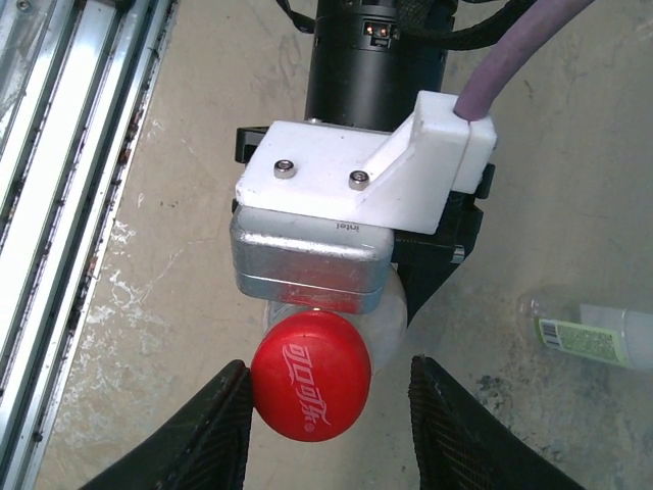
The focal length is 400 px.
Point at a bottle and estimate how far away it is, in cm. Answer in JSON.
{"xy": [613, 336], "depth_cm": 32.6}
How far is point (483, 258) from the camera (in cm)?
42.5
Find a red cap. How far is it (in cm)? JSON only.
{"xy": [311, 368], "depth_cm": 9.4}
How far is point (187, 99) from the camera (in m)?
0.340
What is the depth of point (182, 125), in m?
0.338
